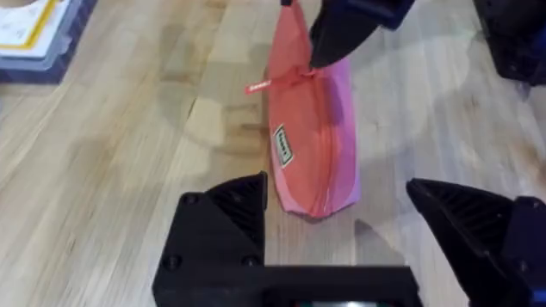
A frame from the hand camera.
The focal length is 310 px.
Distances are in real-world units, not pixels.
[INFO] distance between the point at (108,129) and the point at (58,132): 1.9in
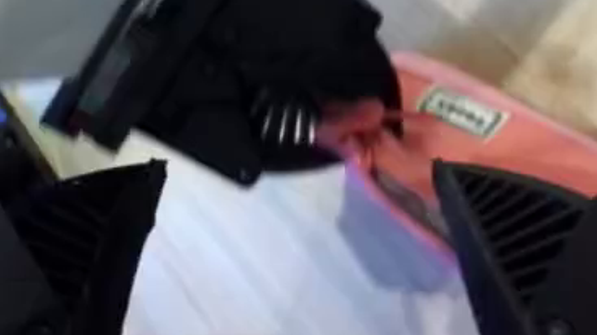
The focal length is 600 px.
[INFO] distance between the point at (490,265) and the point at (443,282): 7.3in
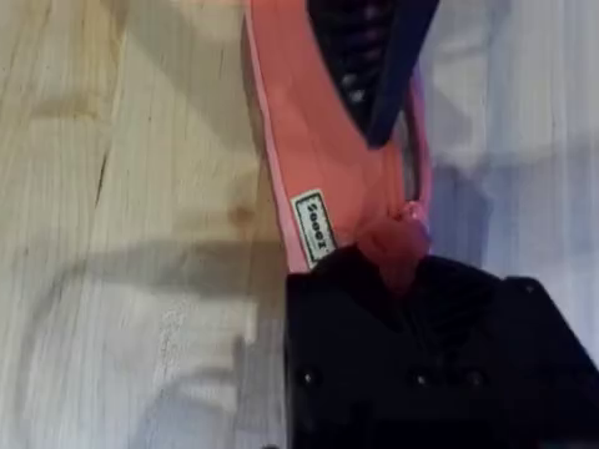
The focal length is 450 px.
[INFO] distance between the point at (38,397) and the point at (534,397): 9.2in
